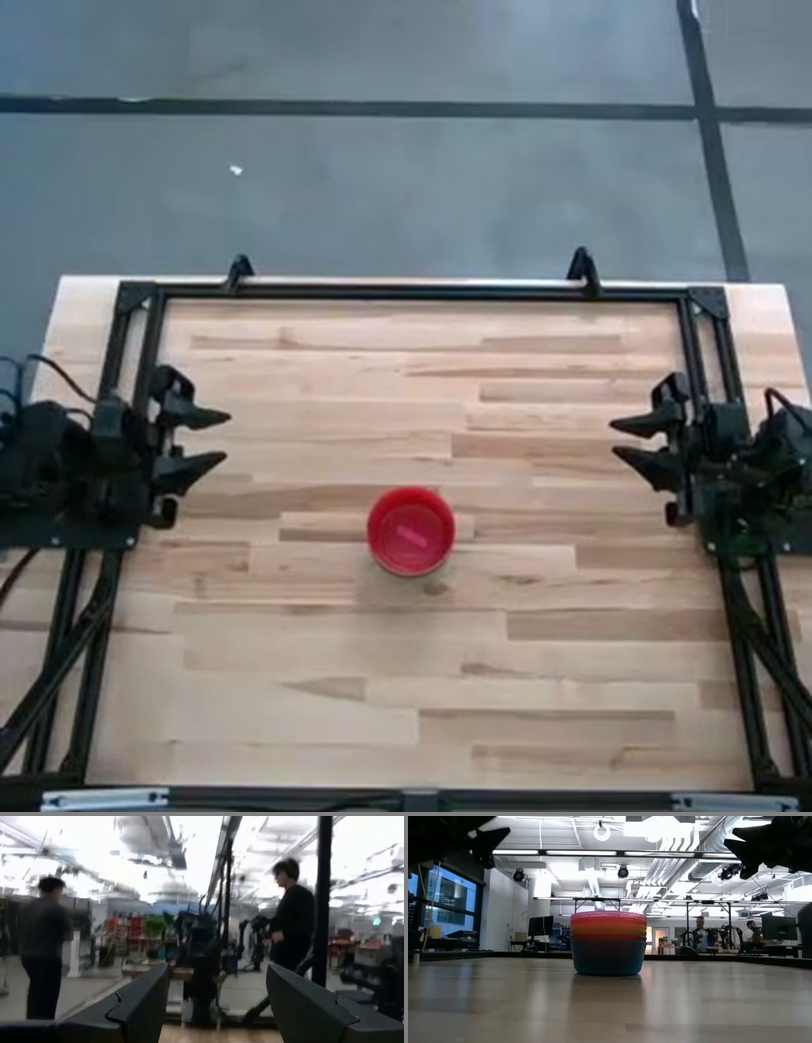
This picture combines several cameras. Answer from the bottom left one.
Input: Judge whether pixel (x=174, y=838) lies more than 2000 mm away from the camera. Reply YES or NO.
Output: YES
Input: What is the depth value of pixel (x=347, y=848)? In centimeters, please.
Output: 414.5
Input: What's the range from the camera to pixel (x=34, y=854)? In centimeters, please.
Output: 473.0
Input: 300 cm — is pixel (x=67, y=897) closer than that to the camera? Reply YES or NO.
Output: NO
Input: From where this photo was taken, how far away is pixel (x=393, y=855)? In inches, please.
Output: 165.3
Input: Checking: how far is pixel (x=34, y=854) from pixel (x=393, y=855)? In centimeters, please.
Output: 663.6
